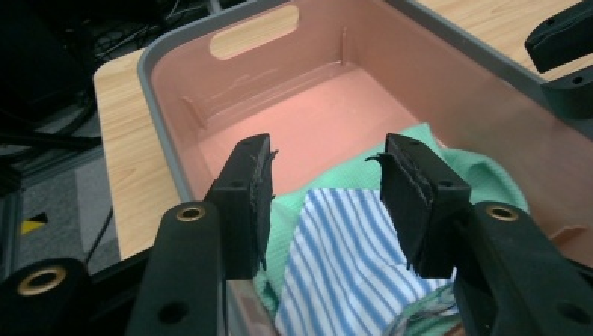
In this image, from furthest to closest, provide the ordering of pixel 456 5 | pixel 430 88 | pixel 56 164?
pixel 56 164 → pixel 456 5 → pixel 430 88

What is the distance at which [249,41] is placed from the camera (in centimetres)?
37.4

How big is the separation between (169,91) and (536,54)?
0.235 metres

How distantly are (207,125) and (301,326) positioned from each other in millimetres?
198

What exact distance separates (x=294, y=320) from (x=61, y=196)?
126.2cm

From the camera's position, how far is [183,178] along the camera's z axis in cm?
16.7

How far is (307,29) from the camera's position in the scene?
0.293 meters

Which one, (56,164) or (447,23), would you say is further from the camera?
(56,164)

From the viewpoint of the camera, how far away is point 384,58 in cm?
28.4

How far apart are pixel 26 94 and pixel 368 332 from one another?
57.84 inches

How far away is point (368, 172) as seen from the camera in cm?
22.5

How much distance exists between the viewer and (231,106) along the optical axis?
30.8 centimetres

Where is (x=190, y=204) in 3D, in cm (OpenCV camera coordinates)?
(-2.4, 0.8, 7.6)

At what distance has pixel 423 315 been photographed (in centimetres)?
17.5

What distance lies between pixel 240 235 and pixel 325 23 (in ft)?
0.867

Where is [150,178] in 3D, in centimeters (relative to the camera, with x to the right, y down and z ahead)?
(-12.6, 0.9, 28.6)

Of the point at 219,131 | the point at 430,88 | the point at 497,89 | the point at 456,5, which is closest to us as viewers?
the point at 497,89

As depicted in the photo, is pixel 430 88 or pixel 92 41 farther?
pixel 92 41

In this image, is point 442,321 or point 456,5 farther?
point 456,5

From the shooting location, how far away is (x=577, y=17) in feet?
0.430

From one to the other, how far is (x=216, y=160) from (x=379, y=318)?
18.0 centimetres

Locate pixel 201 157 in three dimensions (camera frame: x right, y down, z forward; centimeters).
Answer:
(-7.7, -0.9, 26.8)

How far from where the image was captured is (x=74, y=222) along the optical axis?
107.3 cm
